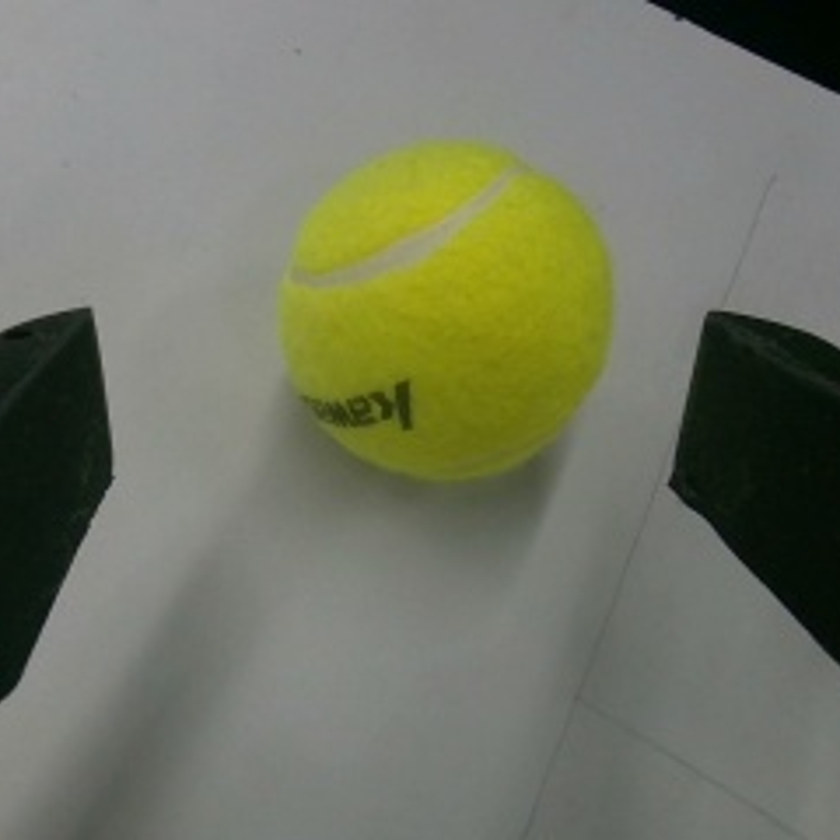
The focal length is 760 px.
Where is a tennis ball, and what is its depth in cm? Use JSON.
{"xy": [446, 288], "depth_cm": 12.5}
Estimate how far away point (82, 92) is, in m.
0.21
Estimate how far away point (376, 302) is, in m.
0.13
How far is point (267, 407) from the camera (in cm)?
17.7
